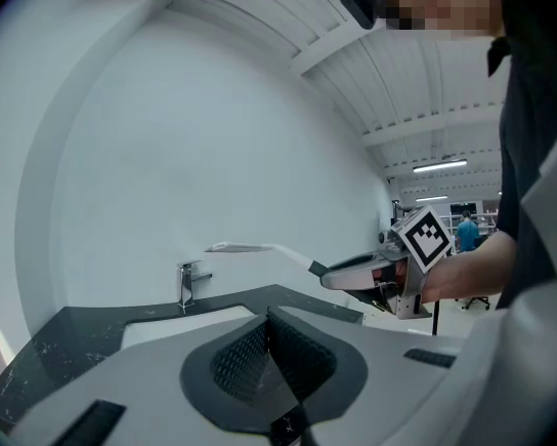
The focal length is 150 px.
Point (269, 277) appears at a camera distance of 82.2 cm.
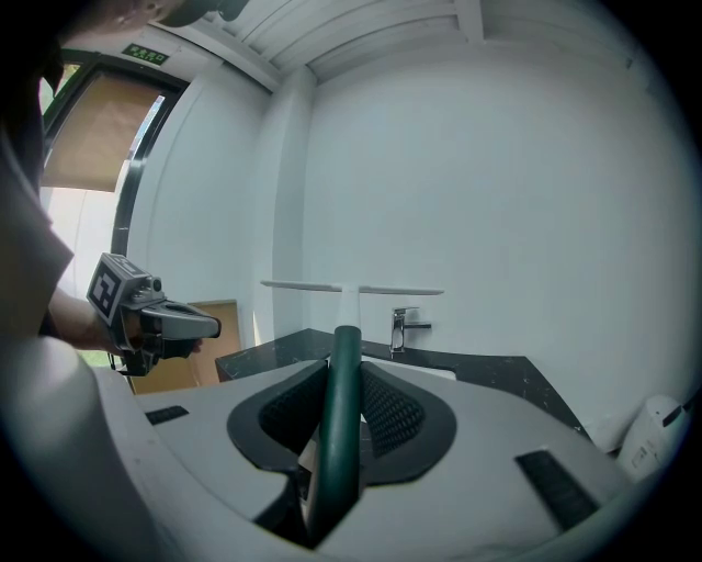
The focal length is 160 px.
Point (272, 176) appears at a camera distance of 72.1 cm.
